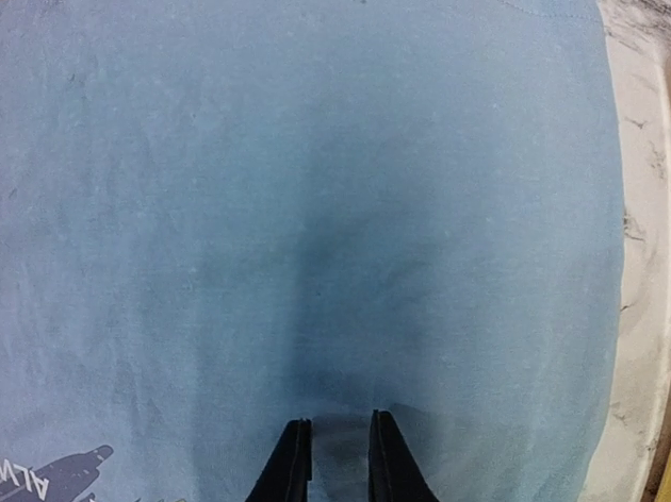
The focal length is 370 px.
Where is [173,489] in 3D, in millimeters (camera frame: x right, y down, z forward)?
(-53, 79, 95)

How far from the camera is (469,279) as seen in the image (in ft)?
0.345

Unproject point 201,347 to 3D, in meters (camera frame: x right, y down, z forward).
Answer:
(-0.039, 0.028, 0.101)

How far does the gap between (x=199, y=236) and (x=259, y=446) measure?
0.215 ft

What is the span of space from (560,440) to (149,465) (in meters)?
0.140

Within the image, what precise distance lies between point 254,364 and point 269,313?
0.052 feet

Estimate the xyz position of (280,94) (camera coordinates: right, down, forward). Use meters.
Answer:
(-0.017, -0.050, 0.110)

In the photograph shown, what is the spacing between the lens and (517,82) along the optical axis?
0.114m

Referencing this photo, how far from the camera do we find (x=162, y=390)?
99mm

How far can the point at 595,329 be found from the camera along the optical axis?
0.343 ft

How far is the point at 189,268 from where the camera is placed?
0.103 meters

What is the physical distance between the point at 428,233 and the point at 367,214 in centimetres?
1.9

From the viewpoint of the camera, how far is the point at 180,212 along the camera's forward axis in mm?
105

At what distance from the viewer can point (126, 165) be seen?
0.106m

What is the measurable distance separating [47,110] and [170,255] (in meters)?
0.088

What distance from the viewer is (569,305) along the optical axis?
0.105 m

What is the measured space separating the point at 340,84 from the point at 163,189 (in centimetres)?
6.6

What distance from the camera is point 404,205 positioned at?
107 millimetres
